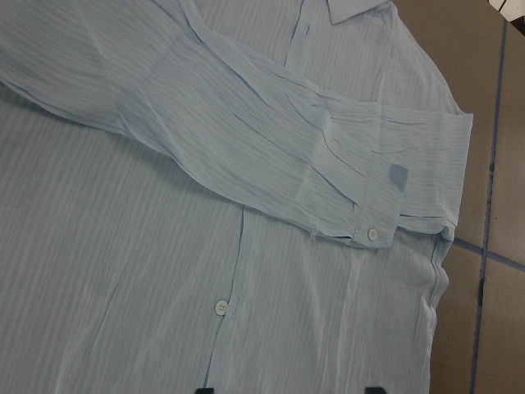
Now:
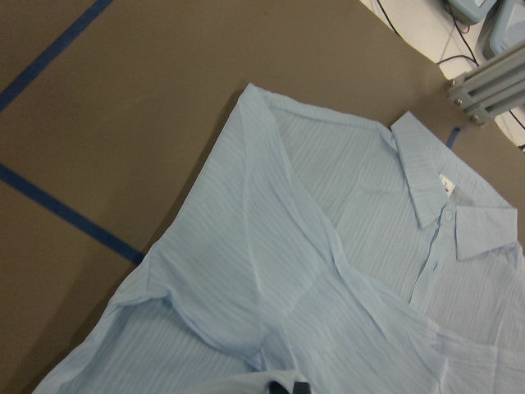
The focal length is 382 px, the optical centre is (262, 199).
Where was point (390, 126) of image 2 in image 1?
out of view
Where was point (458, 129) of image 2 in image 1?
out of view
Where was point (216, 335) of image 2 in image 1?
[60, 105]
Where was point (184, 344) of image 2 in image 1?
[22, 118]
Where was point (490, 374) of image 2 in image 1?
[376, 128]
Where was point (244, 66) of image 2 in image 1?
out of view
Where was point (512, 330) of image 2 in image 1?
[394, 88]
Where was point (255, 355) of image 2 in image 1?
[115, 121]
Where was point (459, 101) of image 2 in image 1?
out of view
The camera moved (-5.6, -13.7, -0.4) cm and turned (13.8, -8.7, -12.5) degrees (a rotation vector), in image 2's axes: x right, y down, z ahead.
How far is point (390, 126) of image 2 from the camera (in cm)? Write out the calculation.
In image 1: out of view, so can't triangulate
Estimated depth ~ 45.5 cm
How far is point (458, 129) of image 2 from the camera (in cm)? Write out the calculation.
In image 1: out of view, so can't triangulate
Estimated depth ~ 50.2 cm
